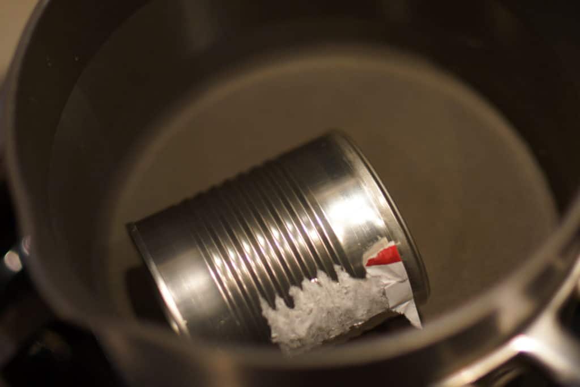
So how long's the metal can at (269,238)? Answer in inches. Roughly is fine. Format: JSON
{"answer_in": 3}
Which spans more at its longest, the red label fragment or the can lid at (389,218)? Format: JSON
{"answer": "can lid"}
